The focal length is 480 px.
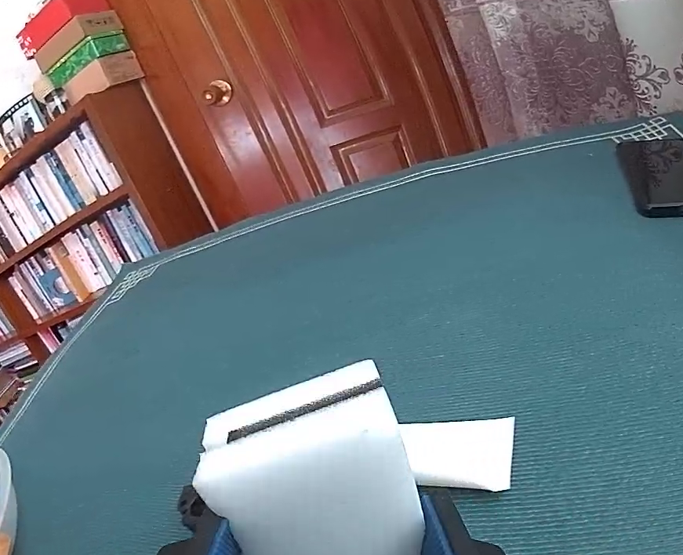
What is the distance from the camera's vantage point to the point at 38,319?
4.794ft

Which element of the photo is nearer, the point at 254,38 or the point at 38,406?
the point at 38,406

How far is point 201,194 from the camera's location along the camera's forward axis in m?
1.316

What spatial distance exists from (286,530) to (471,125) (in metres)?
1.133

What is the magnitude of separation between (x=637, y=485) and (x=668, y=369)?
0.064m

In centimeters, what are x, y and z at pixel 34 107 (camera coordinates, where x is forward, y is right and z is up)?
(117.5, -89.4, 56.3)

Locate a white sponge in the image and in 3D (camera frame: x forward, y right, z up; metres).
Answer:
(319, 483), at (0.094, -0.005, -0.043)

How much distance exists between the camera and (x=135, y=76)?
3.692 feet

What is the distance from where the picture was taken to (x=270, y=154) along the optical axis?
1.220 metres

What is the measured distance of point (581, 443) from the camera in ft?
0.544

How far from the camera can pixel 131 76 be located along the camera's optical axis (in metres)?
1.115

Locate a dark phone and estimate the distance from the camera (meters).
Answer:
[676,179], 0.301 meters

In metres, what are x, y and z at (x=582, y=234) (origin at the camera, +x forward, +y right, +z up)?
(0.296, 0.161, 0.035)

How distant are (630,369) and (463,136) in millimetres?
1013

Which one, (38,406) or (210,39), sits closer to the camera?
(38,406)

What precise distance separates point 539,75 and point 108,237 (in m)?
1.184

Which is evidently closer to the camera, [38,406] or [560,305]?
[560,305]

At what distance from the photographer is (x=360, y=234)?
42.4cm

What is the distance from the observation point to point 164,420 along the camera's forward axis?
0.294 meters
